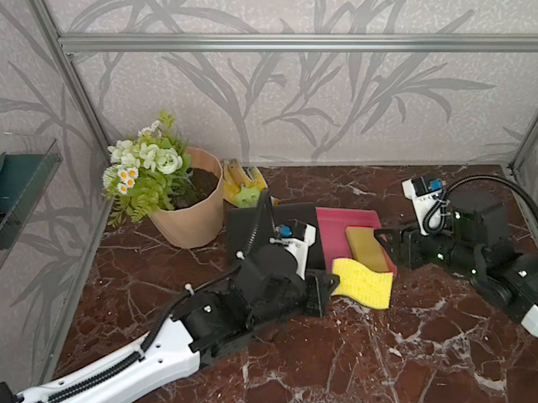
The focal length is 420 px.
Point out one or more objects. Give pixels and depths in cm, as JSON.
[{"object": "dark green trowel", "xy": [16, 177], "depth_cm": 76.0}, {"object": "green white artificial flowers", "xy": [144, 172], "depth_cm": 81.3}]
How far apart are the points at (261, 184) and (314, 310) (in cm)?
60.2
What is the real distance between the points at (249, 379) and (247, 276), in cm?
41.7
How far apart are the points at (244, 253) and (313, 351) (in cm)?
43.6
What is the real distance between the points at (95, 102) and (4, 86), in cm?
27.5
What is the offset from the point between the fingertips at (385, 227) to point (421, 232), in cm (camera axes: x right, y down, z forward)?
3.5, 0.1, -9.9
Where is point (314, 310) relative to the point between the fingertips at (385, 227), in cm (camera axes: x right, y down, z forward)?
-13.2, 11.6, -12.4
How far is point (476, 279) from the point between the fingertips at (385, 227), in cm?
22.1
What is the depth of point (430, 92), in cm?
109.7
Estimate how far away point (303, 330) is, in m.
0.920
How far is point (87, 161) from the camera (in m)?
1.142
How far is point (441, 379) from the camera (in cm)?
84.9
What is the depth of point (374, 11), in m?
0.929
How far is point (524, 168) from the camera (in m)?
1.244
